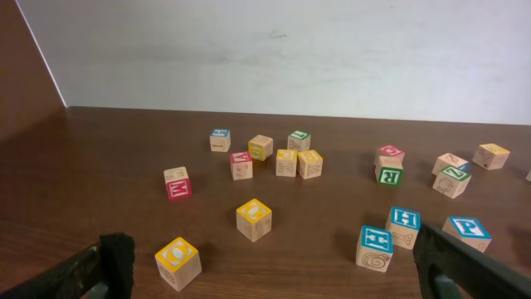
For my lab report, what is the width of the block at (x=177, y=261)? I need it in m. Digits only. Answer: 0.041
